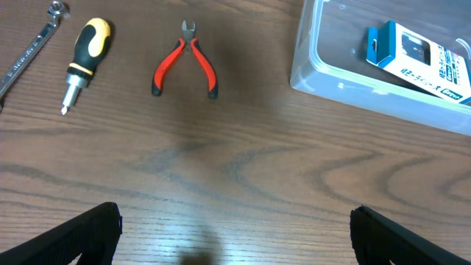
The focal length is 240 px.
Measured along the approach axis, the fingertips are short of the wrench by 255 mm.
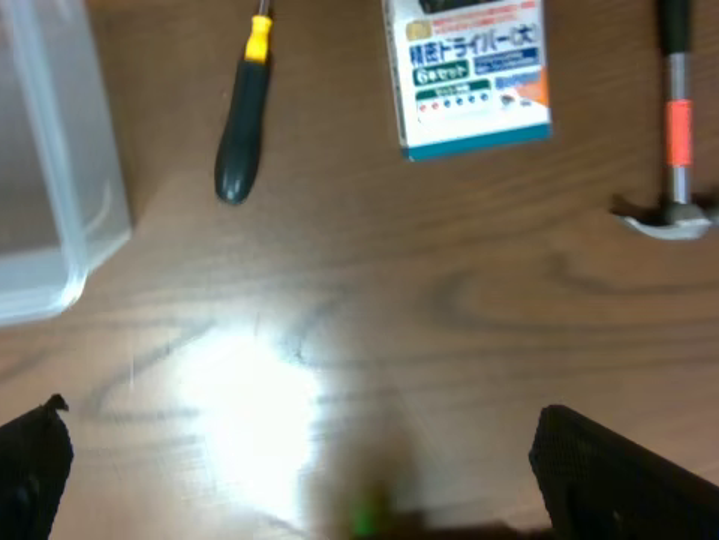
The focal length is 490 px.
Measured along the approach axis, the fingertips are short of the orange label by 207 mm.
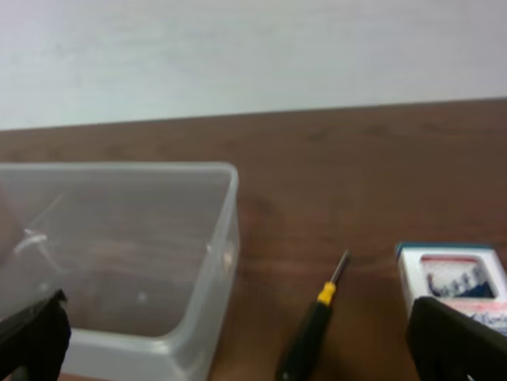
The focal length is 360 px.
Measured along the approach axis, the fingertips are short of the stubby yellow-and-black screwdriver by 130 mm.
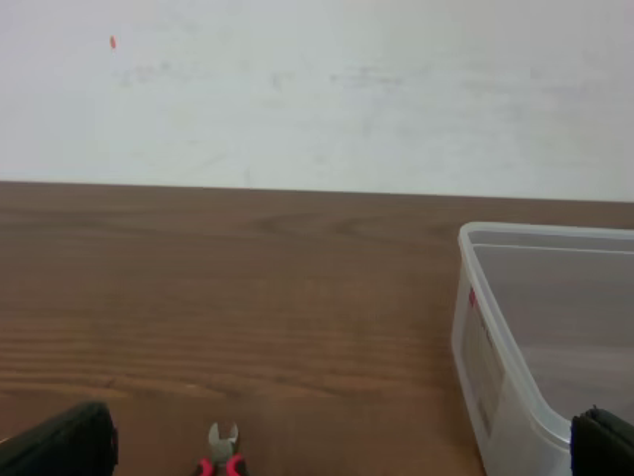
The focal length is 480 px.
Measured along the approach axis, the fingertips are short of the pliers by 123 mm.
